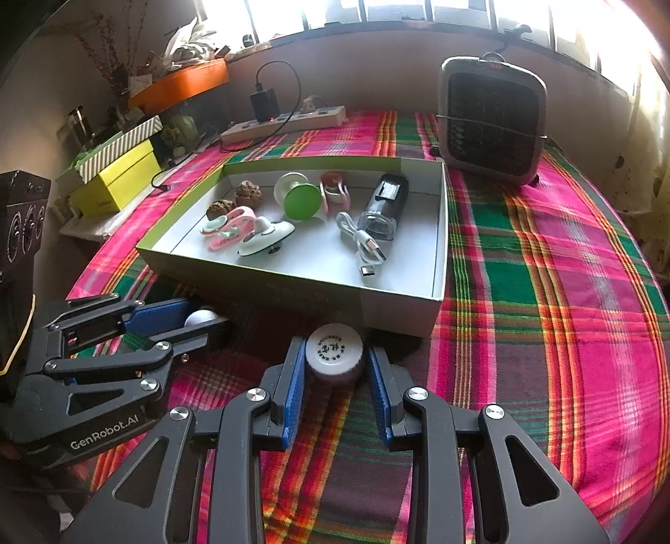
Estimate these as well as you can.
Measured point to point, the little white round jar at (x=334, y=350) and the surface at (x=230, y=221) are 0.150 metres apart.
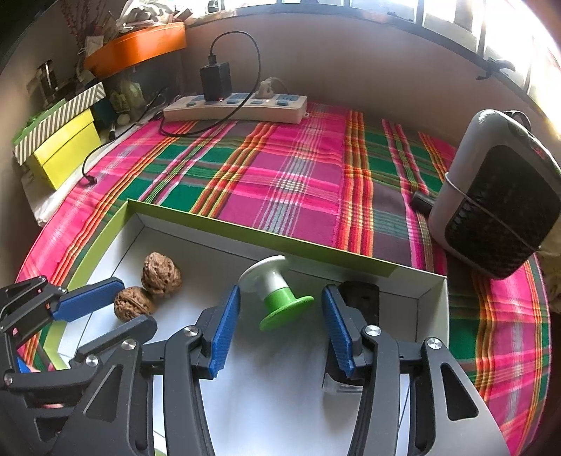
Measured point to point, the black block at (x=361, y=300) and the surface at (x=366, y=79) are 0.400 metres apart.
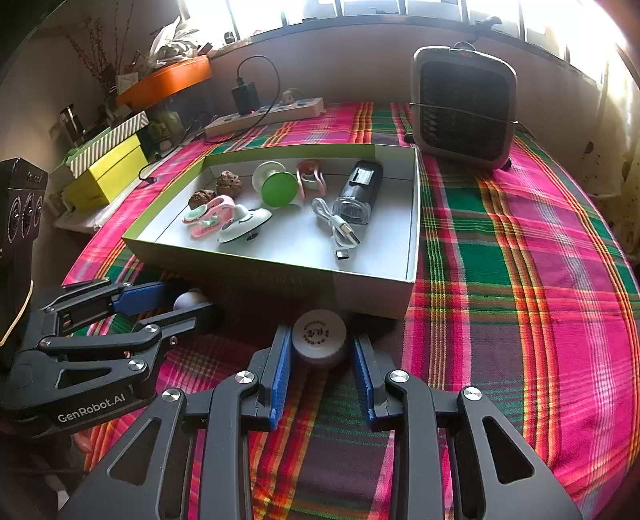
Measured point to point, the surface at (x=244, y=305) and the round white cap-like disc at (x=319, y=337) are 0.064 metres apart.
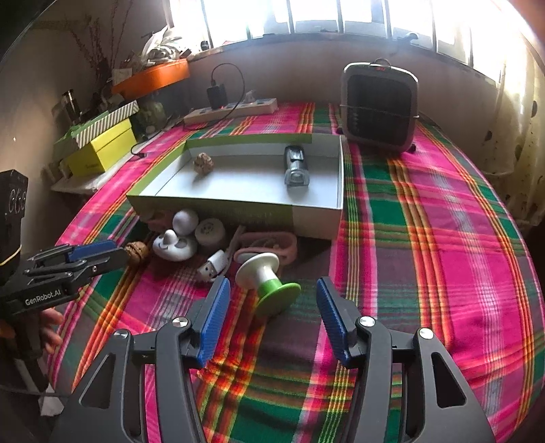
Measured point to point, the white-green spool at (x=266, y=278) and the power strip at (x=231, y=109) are 0.474 metres apart.
